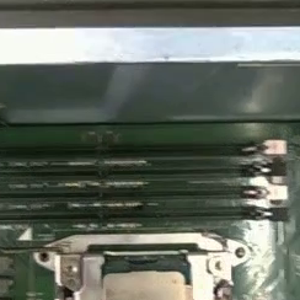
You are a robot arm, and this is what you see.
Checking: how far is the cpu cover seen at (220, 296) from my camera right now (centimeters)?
~23.4 centimeters.
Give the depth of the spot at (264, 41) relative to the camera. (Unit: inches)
~3.7 inches.
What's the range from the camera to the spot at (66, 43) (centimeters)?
~8.8 centimeters.
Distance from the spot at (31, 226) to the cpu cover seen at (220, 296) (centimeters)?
~9.5 centimeters.
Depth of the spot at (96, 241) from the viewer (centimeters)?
~23.1 centimeters.
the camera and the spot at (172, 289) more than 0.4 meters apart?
No.
